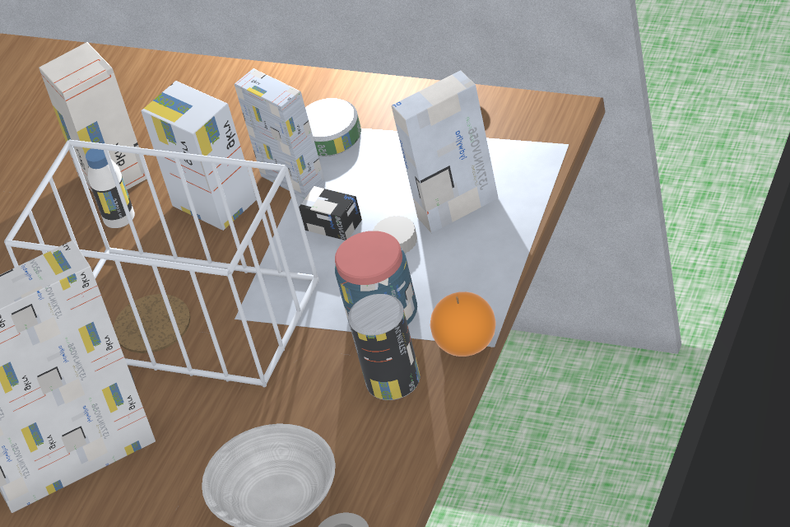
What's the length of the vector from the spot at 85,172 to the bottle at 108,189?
0.10 m
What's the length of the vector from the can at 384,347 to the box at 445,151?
0.31 m
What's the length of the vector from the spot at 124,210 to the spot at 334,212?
0.27 m
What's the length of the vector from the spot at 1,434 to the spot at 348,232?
0.55 m
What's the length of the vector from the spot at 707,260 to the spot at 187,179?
1.05 m
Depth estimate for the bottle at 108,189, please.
3.12 m
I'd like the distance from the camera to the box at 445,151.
2.98 m
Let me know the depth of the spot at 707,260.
3.81 m
